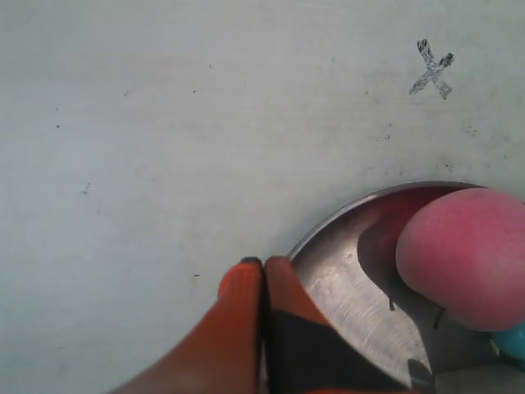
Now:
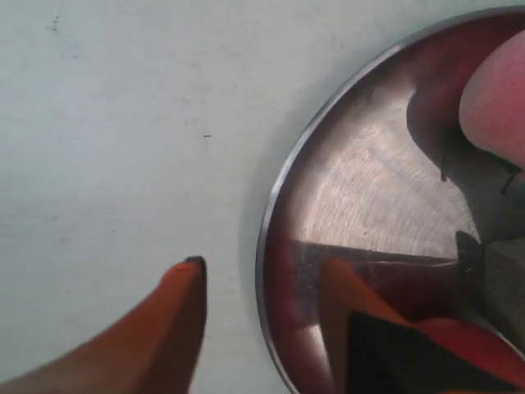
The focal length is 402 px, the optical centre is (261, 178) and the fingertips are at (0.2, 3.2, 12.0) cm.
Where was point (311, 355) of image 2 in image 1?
out of view
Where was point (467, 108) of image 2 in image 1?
[401, 249]
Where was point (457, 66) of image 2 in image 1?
[393, 221]
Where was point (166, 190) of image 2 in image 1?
[159, 322]
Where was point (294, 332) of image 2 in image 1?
out of view
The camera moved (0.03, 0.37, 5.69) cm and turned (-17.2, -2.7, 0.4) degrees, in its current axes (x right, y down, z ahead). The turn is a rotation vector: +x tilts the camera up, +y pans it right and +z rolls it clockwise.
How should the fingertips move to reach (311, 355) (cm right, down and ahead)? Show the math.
Same point in image 1: out of view, so can't triangulate
Depth ≈ 23.5 cm
Right of the camera = (x - centre x) · depth / focal length = (311 - 261) · 23.5 / 402 = 2.9 cm
Down from the camera = (y - centre y) · depth / focal length = (355 - 178) · 23.5 / 402 = 10.3 cm
From the fingertips = (right, down, depth) - fingertips = (2.9, 10.3, 23.5) - (0.2, 3.2, 12.0) = (2.7, 7.1, 11.5) cm
If I closed now, would that point be between the fingertips? no
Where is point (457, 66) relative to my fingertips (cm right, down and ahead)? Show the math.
Same point in image 1: (393, 221)
Lens distortion: small
Corrected for the turn = (393, 221) rotated by (17.2, 2.7, -0.4) degrees = (416, 98)
Parallax in x = 416 - 457 = -41 px
Pixels from centre = 416 - 261 = 155 px
Depth = (focal length · move right - pixels from centre · move ahead) / parallax = (402 · 0.03 - 155 · 5.69) / (-41) = (12.06 - 881.95) / (-41) = -869.89 / (-41) = 21.2 cm
Right of the camera = (x - centre x) · depth / focal length = (457 - 261) · 21.2 / 402 = 10.3 cm
Down from the camera = (y - centre y) · depth / focal length = (66 - 178) · 21.2 / 402 = -5.9 cm
From the fingertips = (right, down, depth) - fingertips = (10.3, -5.9, 21.2) - (0.2, 3.2, 12.0) = (10.1, -9.1, 9.2) cm
If I closed now, would that point be between the fingertips? no
